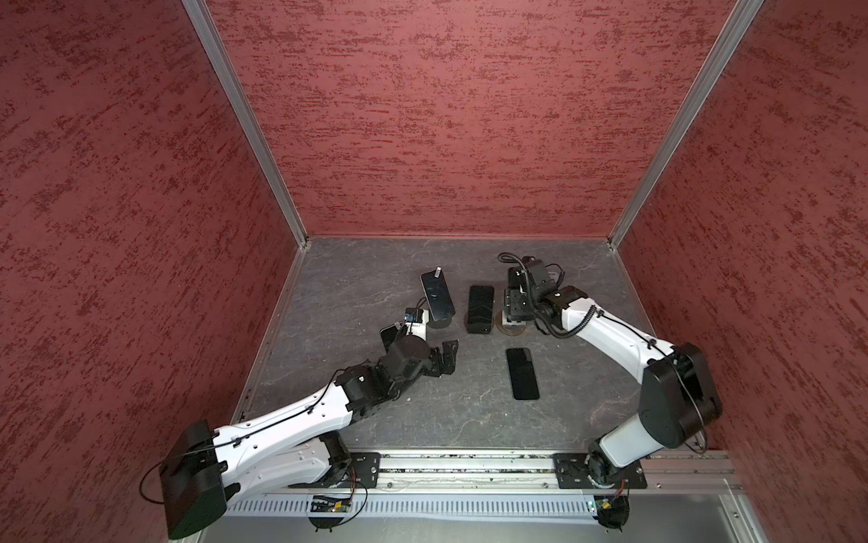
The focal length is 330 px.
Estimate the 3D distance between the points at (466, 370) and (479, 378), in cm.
4.0
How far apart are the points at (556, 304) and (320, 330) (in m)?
0.705
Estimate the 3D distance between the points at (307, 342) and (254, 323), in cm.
17.1
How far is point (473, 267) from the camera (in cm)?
114.8
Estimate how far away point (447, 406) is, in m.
0.855
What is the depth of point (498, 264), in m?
1.164
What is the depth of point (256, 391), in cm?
89.2
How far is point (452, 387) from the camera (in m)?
0.886
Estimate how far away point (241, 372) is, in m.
0.909
